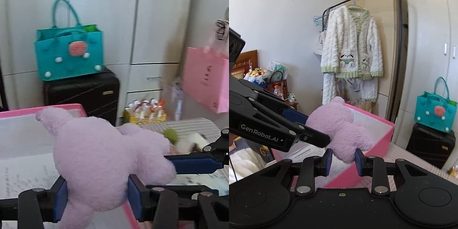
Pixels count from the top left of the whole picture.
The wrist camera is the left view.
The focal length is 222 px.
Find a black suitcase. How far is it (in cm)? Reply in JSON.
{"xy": [83, 94], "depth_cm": 98.8}
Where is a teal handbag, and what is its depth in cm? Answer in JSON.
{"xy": [70, 53], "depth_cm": 88.5}
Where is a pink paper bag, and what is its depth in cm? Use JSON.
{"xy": [207, 79], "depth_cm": 96.4}
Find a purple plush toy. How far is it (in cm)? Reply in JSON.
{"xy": [95, 153], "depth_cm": 14.8}
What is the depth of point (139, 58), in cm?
121.4
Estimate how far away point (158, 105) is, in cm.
136.3
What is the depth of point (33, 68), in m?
1.076
